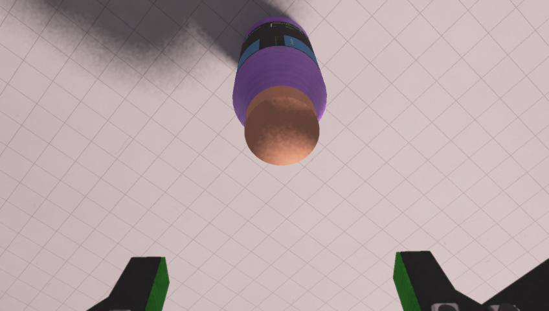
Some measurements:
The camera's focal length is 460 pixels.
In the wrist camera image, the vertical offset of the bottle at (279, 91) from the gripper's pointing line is 0.03 metres up.
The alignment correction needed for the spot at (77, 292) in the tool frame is 0.16 metres to the left and 0.18 metres down.
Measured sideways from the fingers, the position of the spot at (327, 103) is 0.03 metres to the right.
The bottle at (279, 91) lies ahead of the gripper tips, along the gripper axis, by 0.06 metres.
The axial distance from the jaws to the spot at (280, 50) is 0.10 metres.
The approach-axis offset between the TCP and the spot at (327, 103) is 0.18 metres.
